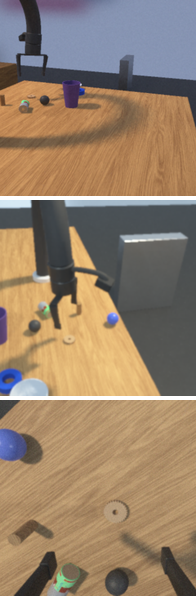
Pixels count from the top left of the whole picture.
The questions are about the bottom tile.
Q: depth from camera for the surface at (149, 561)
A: The camera is 27.6 cm from the surface at (149, 561).
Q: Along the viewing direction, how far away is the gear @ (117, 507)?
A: That's 24.9 cm.
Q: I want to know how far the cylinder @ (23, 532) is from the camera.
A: Maybe 26.2 cm.
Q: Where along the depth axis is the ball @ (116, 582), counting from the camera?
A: Around 26.1 cm.
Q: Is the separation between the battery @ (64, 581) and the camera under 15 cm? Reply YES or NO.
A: NO.
